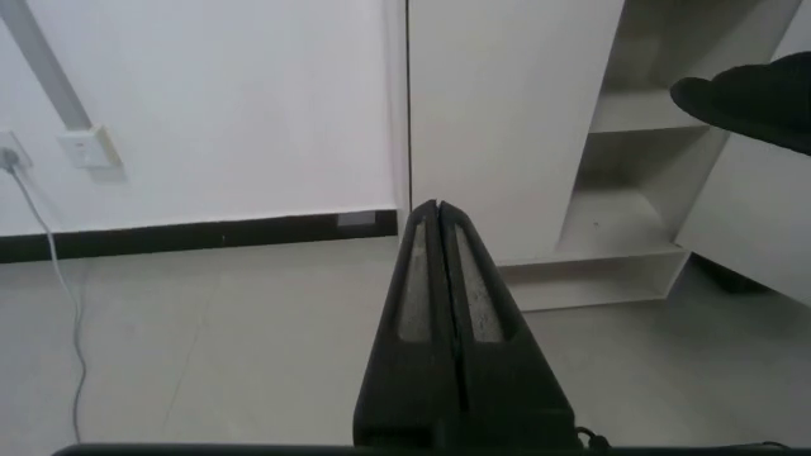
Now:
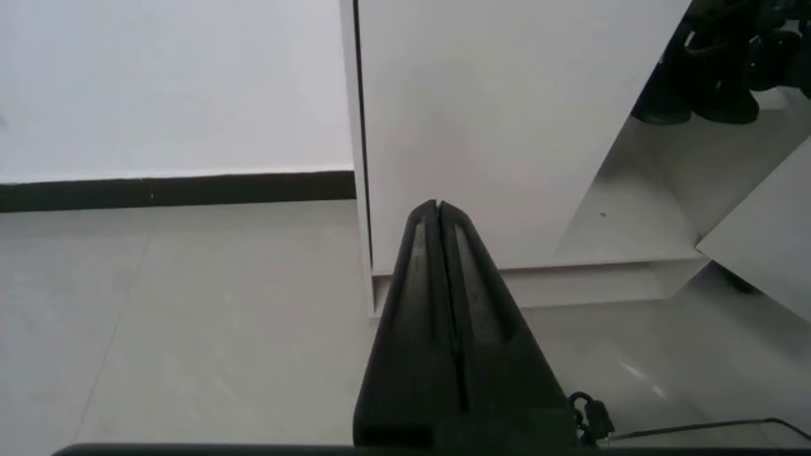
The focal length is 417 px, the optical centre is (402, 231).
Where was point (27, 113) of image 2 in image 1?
[144, 171]
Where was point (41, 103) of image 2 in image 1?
[156, 163]
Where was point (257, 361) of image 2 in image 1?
[320, 358]
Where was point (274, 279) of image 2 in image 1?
[328, 295]
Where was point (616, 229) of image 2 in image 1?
[605, 231]
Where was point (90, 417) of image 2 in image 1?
[184, 406]
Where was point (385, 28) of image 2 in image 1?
[430, 74]
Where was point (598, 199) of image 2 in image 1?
[587, 207]
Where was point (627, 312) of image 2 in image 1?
[628, 307]
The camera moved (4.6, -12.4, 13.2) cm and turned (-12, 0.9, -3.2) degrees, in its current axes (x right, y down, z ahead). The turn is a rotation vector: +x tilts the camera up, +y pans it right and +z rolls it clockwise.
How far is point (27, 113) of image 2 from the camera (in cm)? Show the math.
Same point in image 1: (144, 171)
Lens distortion: small
Corrected for the turn = (144, 171) rotated by (12, -0.9, 3.2) degrees = (126, 61)
Parallax in x = 126 - 27 = 99 px
Pixels from centre = 126 - 402 = -276 px
Depth = (focal length · move right - pixels from centre · move ahead) / parallax = (417 · 4.6 - (-276) · 13.2) / 99 = (1918.2 - (-3643.2)) / 99 = 5561.4 / 99 = 56.2 cm
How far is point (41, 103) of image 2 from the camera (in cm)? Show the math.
Same point in image 1: (156, 163)
Lens distortion: small
Corrected for the turn = (156, 163) rotated by (12, -0.9, 3.2) degrees = (138, 52)
Parallax in x = 138 - 41 = 97 px
Pixels from centre = 138 - 402 = -264 px
Depth = (focal length · move right - pixels from centre · move ahead) / parallax = (417 · 4.6 - (-264) · 13.2) / 97 = (1918.2 - (-3484.8)) / 97 = 5403 / 97 = 55.7 cm
